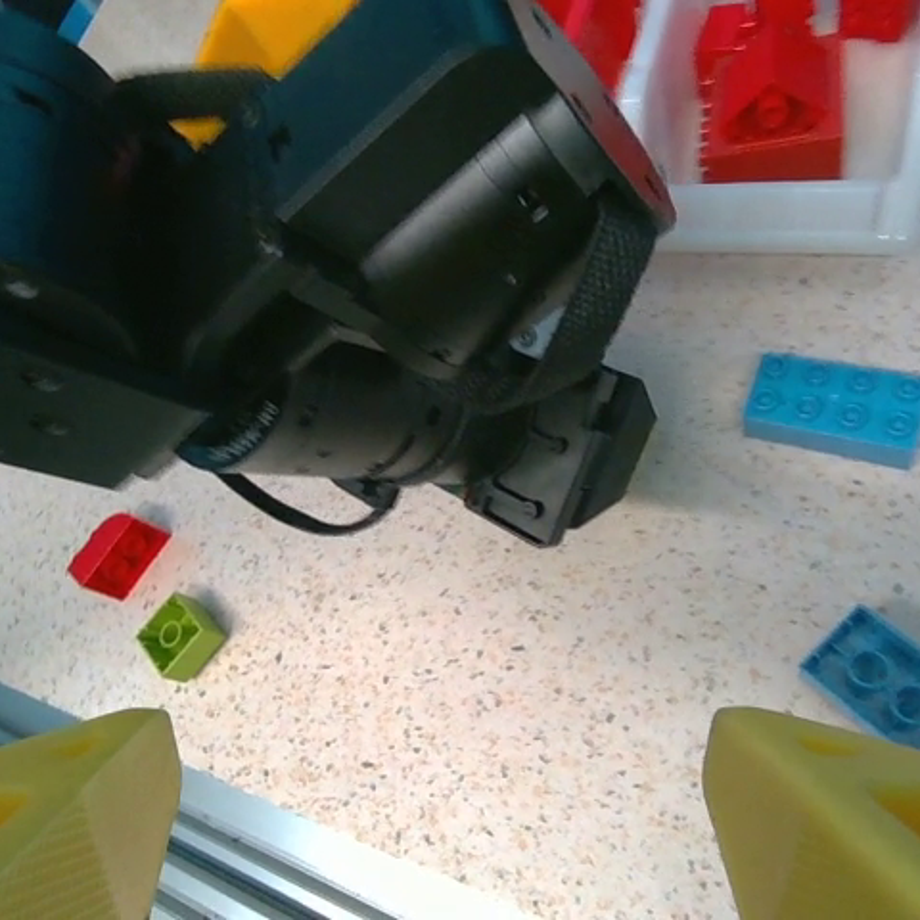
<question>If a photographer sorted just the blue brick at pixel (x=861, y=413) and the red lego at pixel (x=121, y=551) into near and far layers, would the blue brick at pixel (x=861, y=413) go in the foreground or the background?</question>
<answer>the foreground</answer>
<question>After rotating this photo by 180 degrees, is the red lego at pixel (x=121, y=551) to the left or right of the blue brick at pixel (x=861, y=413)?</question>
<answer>right</answer>
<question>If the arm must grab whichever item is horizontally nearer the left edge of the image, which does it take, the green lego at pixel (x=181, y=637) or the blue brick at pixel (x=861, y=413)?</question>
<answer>the green lego</answer>
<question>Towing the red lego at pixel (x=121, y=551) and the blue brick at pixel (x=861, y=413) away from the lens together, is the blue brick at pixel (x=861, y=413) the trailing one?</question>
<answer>yes</answer>
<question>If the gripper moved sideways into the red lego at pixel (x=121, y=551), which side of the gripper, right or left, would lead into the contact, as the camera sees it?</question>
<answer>left</answer>
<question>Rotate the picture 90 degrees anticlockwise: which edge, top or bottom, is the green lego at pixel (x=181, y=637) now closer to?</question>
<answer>bottom</answer>
